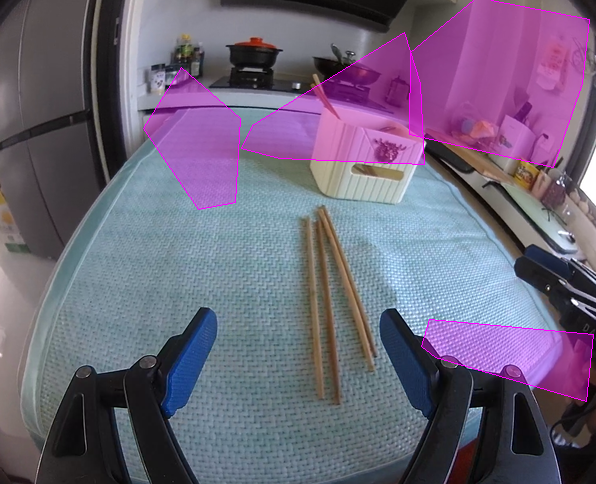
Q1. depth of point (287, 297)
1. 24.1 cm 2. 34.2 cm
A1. 1

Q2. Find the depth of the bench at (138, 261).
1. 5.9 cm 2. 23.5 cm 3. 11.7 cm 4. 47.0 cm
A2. 2

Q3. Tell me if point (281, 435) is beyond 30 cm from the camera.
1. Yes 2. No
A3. 2

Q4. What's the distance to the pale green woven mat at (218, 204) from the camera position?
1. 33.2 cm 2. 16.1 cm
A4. 1

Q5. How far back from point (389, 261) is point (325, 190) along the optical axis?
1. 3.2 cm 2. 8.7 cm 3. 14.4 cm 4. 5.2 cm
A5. 2

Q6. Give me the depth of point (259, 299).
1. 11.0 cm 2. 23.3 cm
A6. 2

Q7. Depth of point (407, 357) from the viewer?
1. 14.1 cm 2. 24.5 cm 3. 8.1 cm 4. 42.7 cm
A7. 3

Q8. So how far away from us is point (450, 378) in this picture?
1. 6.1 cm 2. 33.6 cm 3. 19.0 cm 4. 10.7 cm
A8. 1

